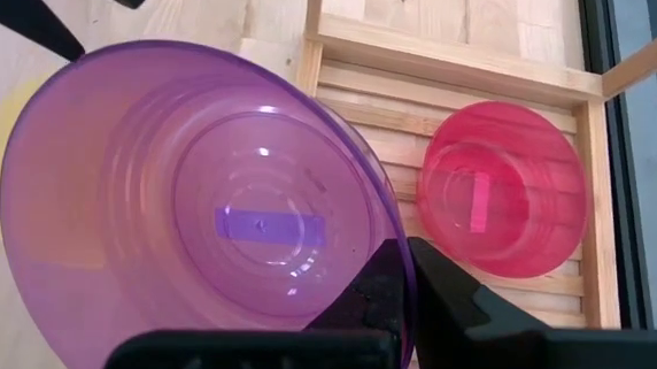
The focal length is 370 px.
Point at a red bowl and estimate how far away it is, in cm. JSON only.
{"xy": [502, 191], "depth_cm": 28.7}
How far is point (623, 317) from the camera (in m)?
0.27
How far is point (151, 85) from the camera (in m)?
0.10
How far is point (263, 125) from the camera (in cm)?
12.3
